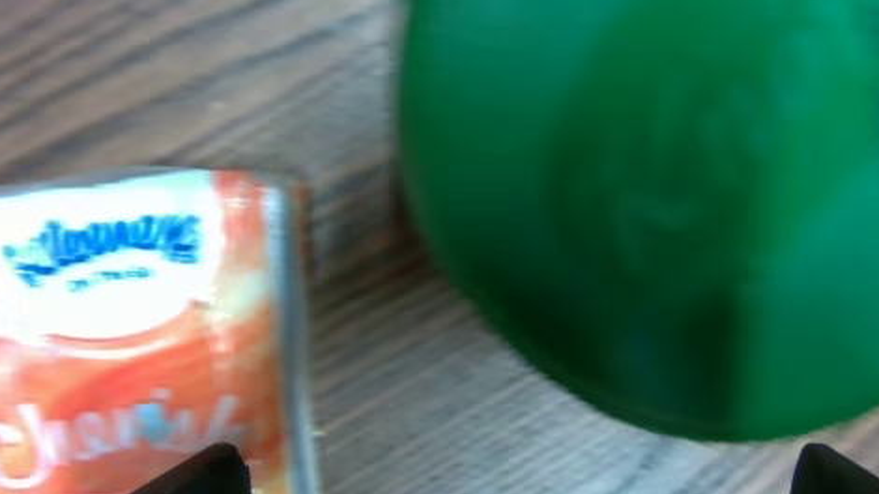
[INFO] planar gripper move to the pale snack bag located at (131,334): Left 61mm, up 19mm
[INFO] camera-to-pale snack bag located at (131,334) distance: 99mm
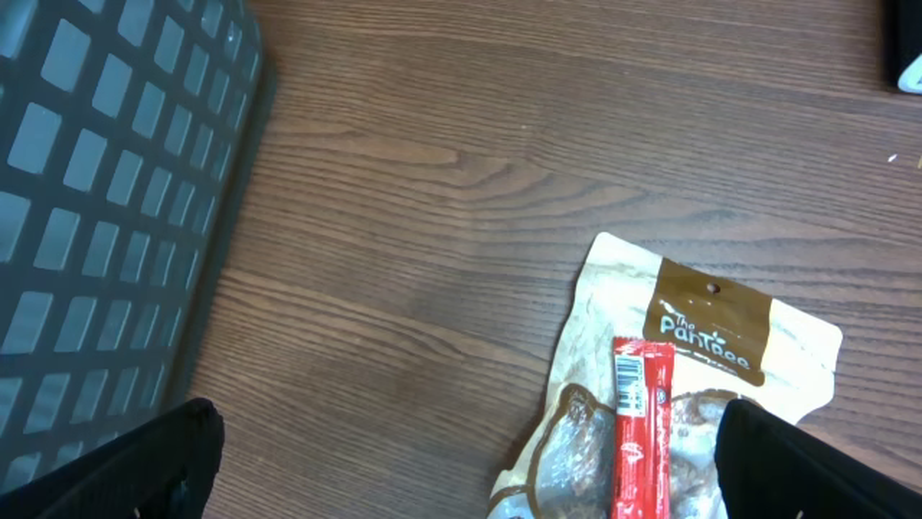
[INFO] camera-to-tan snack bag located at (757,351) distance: 270mm
